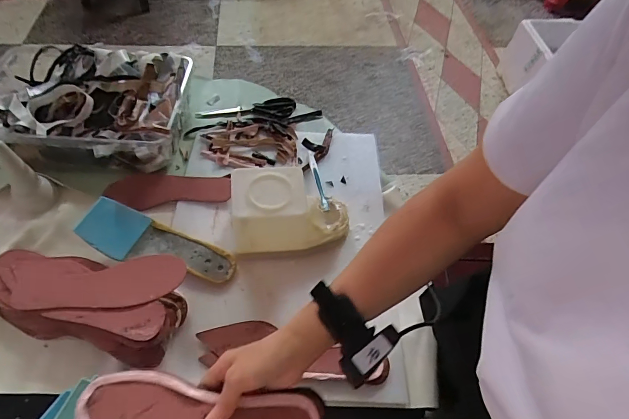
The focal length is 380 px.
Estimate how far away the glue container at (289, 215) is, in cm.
61.1
